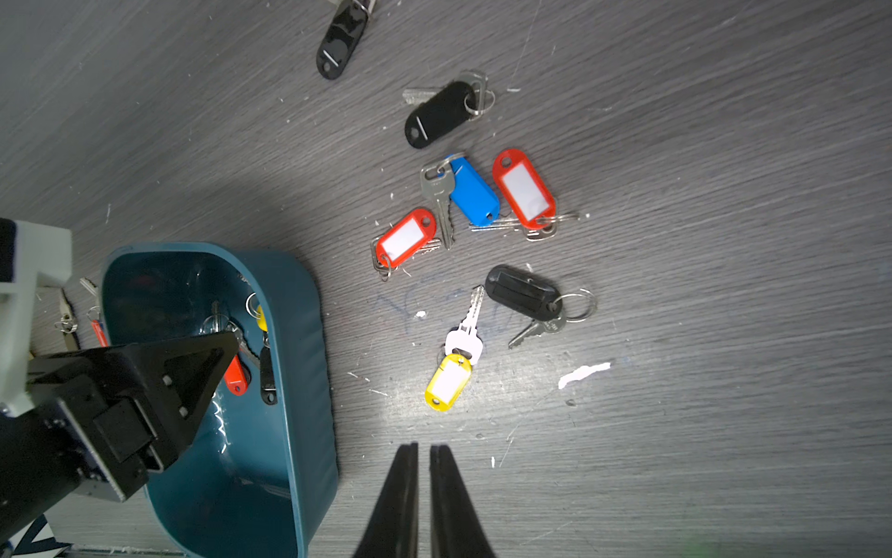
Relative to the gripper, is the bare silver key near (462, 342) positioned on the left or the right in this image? right
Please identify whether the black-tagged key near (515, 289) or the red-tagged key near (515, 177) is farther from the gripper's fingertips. red-tagged key
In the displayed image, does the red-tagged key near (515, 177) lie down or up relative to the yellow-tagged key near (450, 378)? up
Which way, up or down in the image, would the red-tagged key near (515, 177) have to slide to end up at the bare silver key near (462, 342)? down
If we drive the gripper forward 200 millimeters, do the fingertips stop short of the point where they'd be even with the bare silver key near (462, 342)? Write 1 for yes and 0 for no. 0
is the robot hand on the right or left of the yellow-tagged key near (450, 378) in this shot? left
